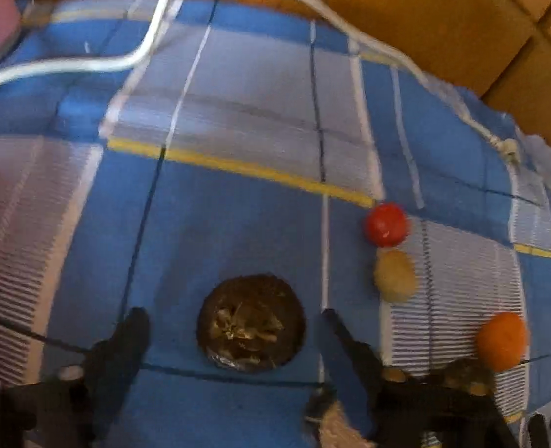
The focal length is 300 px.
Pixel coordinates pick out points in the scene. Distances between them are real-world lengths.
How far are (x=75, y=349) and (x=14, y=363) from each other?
33 millimetres

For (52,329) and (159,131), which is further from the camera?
(159,131)

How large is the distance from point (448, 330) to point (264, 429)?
0.129 m

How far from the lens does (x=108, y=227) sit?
0.126 m

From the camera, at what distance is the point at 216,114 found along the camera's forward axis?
0.571 feet

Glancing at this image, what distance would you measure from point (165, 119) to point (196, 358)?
131 millimetres

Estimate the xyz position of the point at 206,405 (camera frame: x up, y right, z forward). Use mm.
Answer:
(-77, -26, 108)

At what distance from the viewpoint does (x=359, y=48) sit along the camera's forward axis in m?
0.243

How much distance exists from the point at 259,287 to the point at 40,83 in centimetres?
20.0

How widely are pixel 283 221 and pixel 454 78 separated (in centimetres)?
35.5

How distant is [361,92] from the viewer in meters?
0.228

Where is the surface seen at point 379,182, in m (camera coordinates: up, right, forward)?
(0.027, 0.070, 0.192)

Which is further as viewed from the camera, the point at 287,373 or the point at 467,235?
the point at 467,235

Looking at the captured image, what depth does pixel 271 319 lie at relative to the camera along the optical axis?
112 millimetres

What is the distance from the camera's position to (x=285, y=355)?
4.35 inches

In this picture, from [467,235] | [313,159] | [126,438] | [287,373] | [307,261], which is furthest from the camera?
[467,235]

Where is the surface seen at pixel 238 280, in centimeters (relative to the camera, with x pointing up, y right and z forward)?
(-2.3, -1.5, 12.2)

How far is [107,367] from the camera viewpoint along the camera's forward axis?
0.207ft

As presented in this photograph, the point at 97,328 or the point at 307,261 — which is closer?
the point at 97,328

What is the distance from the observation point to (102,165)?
5.40 inches

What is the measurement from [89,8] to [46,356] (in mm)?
300

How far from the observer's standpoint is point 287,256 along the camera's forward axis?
15.0 cm

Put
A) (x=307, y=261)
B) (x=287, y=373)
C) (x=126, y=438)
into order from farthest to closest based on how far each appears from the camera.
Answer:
(x=307, y=261)
(x=287, y=373)
(x=126, y=438)
